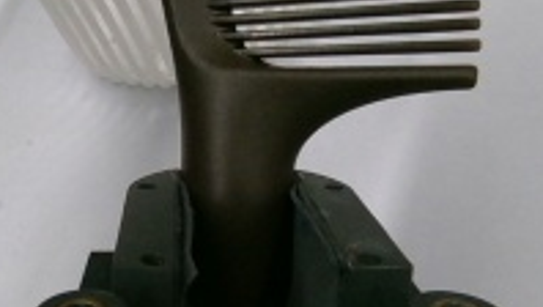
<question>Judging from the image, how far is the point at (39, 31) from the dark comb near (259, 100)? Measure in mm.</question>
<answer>about 184 mm</answer>
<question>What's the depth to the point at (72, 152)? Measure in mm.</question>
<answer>about 216 mm</answer>
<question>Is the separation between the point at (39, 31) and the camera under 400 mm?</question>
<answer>yep</answer>
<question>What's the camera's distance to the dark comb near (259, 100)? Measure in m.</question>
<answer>about 0.09 m</answer>
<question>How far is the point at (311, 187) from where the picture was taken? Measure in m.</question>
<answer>about 0.10 m</answer>
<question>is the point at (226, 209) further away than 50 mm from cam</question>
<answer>yep</answer>
